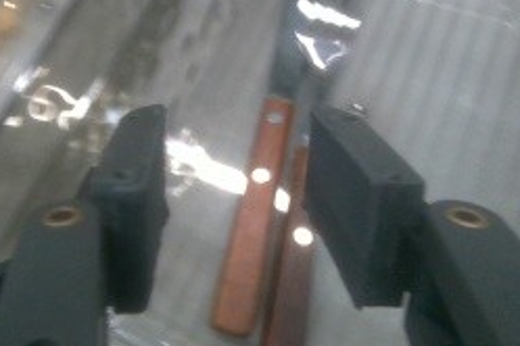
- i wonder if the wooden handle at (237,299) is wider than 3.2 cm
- No
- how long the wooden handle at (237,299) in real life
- 9.9 cm
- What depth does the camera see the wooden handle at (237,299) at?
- 17.2 cm
